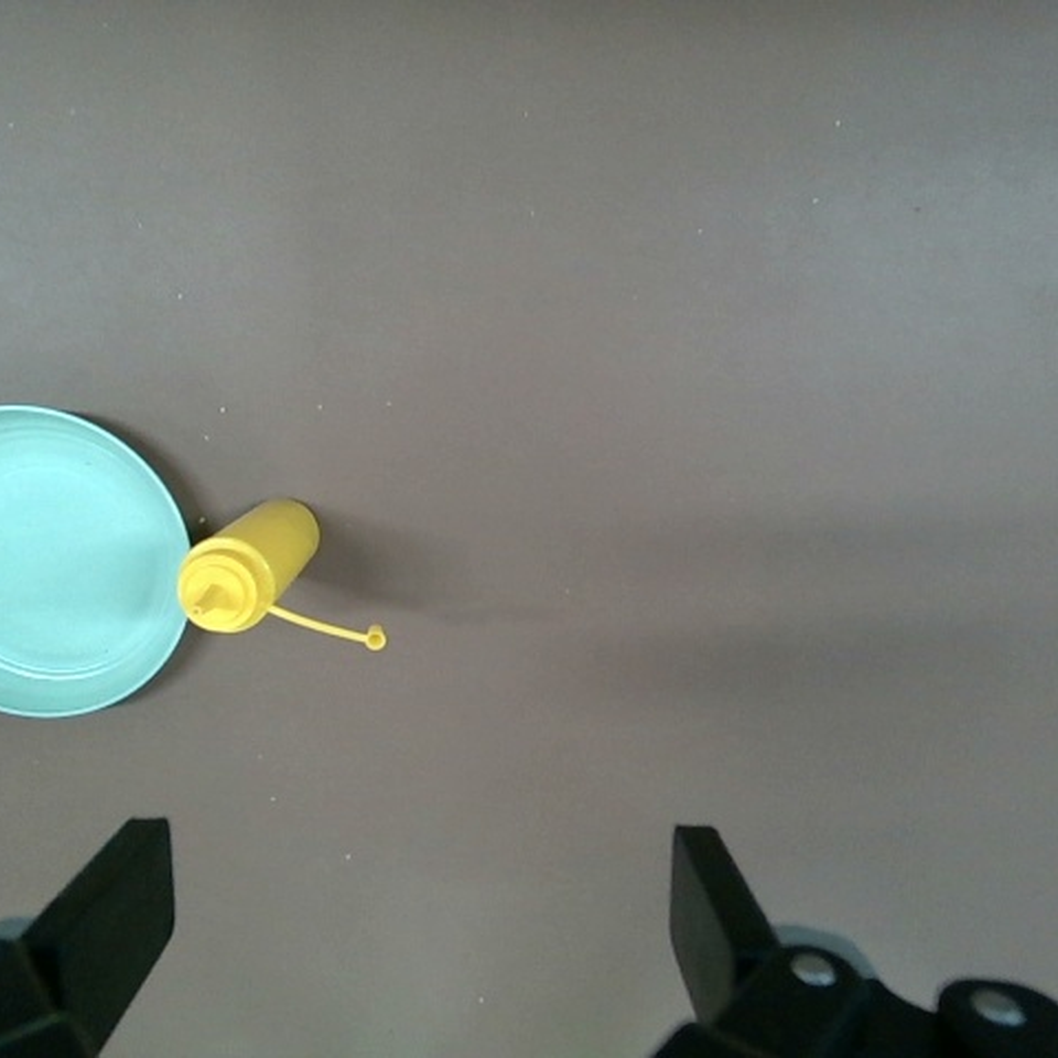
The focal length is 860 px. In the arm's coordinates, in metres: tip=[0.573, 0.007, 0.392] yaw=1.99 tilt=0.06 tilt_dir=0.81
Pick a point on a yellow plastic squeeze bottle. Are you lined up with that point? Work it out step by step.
Yellow plastic squeeze bottle: pixel (232, 578)
Where the gripper would land: (449, 522)
Gap right in the picture ≈ -0.102 m
Gap up in the picture ≈ -0.002 m
Picture right, in the arm's axes = (cos(yaw), sin(yaw)) = (cos(1.99), sin(1.99)) = (-0.407, 0.913)
Picture up, in the arm's axes = (-sin(yaw), cos(yaw)) = (-0.913, -0.407)
Move = gap right × picture right + gap up × picture up = -0.102 × (-0.407, 0.913) + (-0.002) × (-0.913, -0.407) = (0.043, -0.092) m
Goal = tip + move = (0.573, 0.007) + (0.043, -0.092) = (0.616, -0.085) m
Length of the move = √(0.043² + (-0.092)²) = 0.102 m
Lined up (within 0.02 m)? 0.102 ≥ 0.02, so no
